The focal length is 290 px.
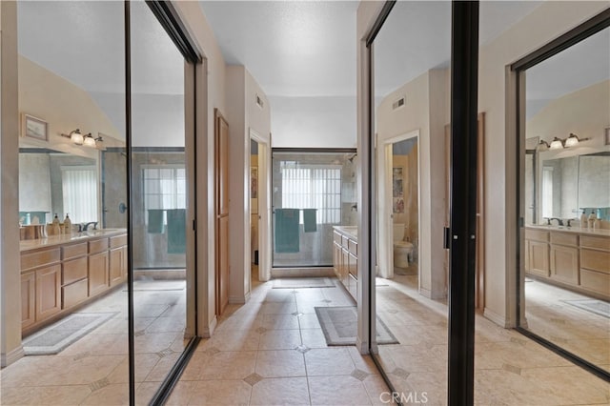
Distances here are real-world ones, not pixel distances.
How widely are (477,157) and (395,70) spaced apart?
3.48 feet

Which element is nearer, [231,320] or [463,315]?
[463,315]

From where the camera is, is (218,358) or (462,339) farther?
(218,358)

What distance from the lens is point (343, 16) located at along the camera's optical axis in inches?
96.7

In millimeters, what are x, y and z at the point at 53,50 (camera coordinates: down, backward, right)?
(-481, -899, -789)

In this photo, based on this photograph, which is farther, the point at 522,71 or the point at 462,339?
the point at 462,339

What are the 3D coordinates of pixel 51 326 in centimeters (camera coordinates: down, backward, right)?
(39, -90, -80)

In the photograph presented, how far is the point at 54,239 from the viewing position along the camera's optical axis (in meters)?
0.92

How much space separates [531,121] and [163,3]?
6.76 ft

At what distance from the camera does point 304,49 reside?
2967mm

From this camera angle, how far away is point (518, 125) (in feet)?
3.21

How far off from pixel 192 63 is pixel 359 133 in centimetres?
156

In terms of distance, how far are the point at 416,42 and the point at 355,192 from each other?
11.2 ft

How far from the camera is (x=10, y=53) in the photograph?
2.43 feet

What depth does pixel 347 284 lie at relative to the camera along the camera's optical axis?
12.1 ft

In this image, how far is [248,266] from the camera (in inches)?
144

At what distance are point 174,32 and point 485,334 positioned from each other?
2542 millimetres

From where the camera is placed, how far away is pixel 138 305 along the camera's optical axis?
1570 mm

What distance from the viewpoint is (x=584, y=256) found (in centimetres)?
79

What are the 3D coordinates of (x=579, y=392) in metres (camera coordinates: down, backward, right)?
(0.52, -0.78, 0.75)

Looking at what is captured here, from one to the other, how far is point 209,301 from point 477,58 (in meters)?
2.55

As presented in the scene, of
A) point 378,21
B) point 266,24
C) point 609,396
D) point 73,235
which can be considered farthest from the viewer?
point 266,24

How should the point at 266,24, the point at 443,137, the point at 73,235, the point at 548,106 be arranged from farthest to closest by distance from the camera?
the point at 266,24 → the point at 443,137 → the point at 73,235 → the point at 548,106
